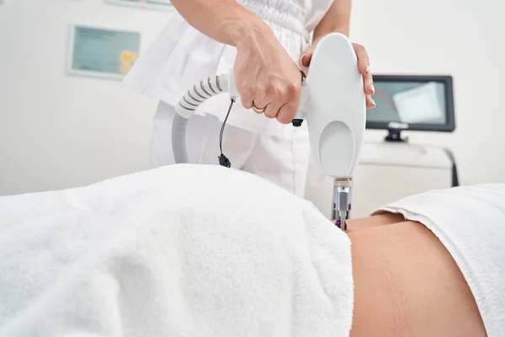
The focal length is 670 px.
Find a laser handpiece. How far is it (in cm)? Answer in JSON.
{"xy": [315, 107], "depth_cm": 98.0}
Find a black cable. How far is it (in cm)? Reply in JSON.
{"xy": [220, 140], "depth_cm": 114.4}
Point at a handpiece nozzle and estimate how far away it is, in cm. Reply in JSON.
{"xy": [342, 200], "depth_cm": 99.4}
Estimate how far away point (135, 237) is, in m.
0.744
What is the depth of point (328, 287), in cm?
80.4
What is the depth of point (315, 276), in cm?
80.3
